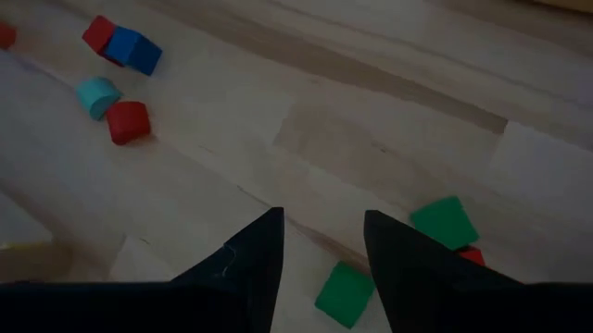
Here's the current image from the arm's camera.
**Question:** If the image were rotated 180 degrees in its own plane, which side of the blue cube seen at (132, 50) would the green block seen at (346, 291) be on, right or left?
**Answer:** left

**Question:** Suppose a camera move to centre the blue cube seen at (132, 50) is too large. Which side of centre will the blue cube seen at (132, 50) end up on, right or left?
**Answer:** right

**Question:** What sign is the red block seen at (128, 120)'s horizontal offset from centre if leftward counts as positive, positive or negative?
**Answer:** positive

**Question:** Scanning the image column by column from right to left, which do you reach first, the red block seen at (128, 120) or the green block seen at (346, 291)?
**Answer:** the green block

